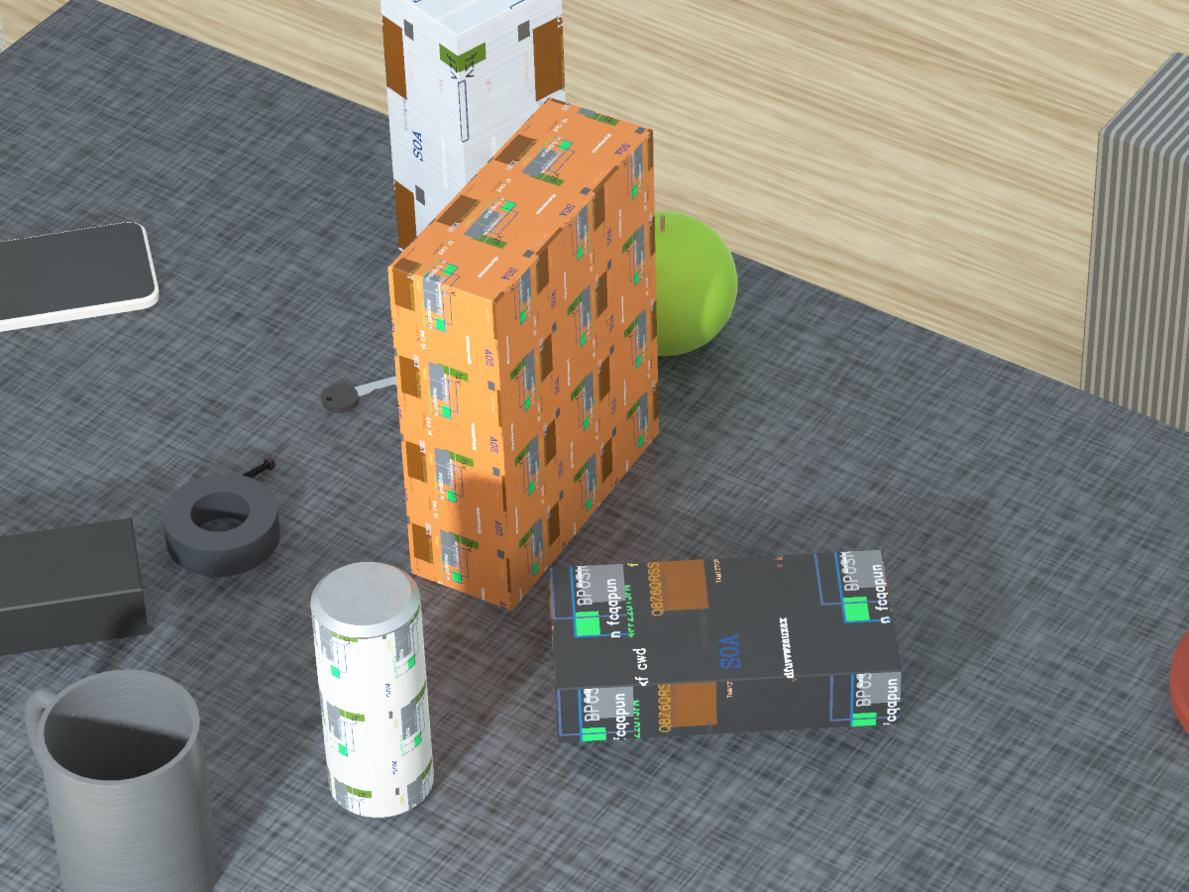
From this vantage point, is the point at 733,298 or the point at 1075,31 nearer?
the point at 733,298

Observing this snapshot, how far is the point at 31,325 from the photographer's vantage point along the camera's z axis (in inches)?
89.10

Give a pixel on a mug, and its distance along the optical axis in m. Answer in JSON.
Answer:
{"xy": [133, 815], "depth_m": 1.862}

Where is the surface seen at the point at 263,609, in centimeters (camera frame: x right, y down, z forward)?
(-17.6, 8.7, 208.4)

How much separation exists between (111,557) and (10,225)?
1.128 feet

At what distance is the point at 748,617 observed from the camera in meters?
2.013

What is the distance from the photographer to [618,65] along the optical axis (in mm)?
3906

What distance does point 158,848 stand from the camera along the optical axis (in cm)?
188.2

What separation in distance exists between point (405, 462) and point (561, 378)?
93 millimetres

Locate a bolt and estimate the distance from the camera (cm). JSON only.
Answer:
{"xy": [262, 468], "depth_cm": 216.2}

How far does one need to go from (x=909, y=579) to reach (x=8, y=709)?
18.86 inches

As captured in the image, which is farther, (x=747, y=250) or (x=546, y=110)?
(x=747, y=250)

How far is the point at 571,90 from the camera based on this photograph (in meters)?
3.877

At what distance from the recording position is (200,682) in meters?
2.043

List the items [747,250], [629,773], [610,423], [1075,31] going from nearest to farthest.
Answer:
[629,773] < [610,423] < [747,250] < [1075,31]

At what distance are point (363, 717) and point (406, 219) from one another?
456 millimetres

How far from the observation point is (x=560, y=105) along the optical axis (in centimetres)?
205.9

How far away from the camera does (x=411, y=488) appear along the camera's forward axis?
80.99 inches

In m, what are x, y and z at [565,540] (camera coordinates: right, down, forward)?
(-0.016, 0.051, 2.110)
